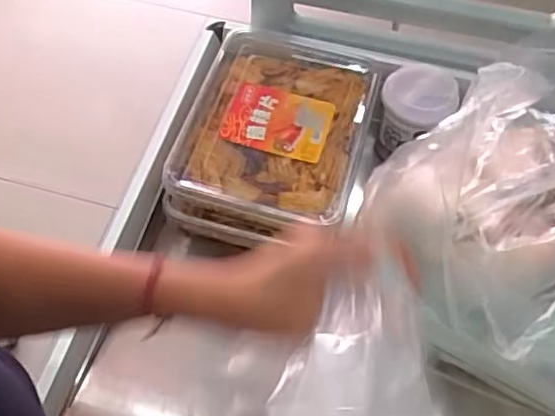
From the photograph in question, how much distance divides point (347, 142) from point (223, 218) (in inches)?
6.82

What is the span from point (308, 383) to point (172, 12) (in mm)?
2043

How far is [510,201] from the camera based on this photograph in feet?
1.864

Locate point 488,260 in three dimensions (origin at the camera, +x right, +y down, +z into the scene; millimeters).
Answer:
(183, 46, 548)

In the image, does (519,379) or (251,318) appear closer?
(251,318)

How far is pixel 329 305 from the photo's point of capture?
1.143ft

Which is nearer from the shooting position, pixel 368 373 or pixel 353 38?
pixel 368 373

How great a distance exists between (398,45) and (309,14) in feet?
0.424

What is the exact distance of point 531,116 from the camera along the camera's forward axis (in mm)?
658

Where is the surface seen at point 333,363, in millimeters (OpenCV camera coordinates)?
(28, 78, 312)

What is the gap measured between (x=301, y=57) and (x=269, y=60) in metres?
0.043

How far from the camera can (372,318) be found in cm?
32.8

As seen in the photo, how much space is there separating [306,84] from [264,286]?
467 mm

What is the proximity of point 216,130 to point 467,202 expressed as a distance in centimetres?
31.6

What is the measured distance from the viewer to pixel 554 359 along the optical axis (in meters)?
0.578

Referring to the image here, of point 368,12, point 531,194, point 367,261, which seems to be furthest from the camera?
point 368,12

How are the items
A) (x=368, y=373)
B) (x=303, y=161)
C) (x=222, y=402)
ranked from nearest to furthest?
(x=368, y=373), (x=222, y=402), (x=303, y=161)

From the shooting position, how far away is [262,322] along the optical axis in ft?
1.283

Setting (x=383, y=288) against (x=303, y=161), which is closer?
(x=383, y=288)

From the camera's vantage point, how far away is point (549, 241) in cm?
52.7

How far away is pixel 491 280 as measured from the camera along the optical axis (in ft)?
1.838

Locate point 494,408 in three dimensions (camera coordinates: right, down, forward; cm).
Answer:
(22.7, 21.0, 65.9)

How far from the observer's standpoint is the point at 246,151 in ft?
2.391
